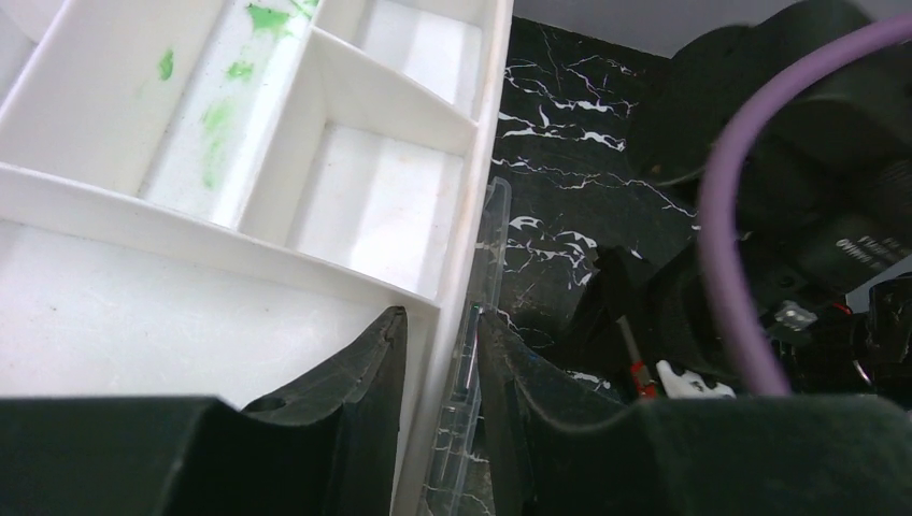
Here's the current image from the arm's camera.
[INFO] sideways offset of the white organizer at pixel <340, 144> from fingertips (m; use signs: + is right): -0.043
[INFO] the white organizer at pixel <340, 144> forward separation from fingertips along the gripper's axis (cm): 8.2
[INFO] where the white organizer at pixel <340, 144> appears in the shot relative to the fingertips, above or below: above
